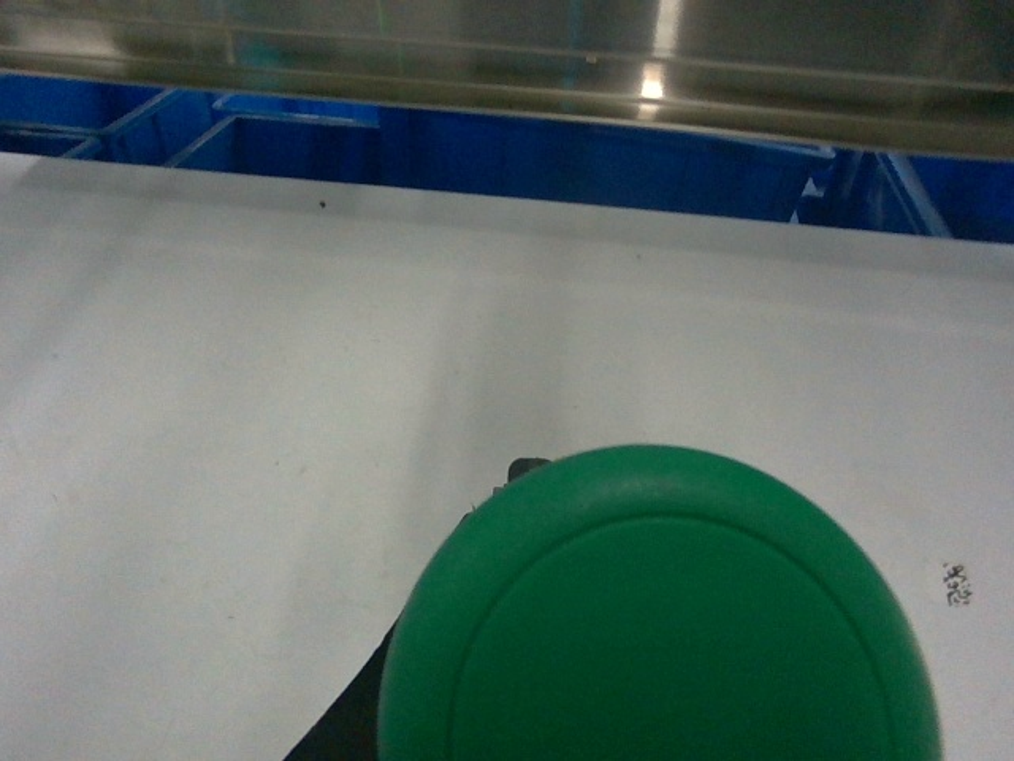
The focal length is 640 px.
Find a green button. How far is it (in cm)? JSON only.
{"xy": [658, 620], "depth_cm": 6.4}
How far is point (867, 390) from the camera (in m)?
0.334
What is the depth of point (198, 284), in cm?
37.7
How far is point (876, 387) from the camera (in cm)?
33.6
